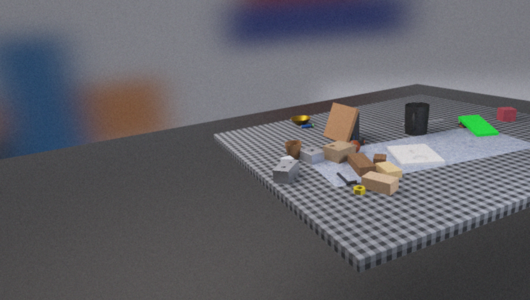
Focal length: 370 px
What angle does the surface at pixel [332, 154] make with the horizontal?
Around 90 deg
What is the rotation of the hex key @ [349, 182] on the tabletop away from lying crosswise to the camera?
Around 78 deg
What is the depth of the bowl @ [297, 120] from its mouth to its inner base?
Around 25 mm
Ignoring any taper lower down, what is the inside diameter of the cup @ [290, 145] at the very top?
Around 50 mm
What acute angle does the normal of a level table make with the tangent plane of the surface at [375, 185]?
Around 0 deg
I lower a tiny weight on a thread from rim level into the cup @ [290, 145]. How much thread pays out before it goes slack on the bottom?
Around 48 mm
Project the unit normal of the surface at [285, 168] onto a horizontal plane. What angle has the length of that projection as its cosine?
Around 86 deg
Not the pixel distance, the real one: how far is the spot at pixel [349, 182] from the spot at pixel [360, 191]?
Around 64 mm
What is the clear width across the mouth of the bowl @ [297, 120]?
Around 77 mm
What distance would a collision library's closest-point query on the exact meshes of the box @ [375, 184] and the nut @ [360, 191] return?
Around 12 mm
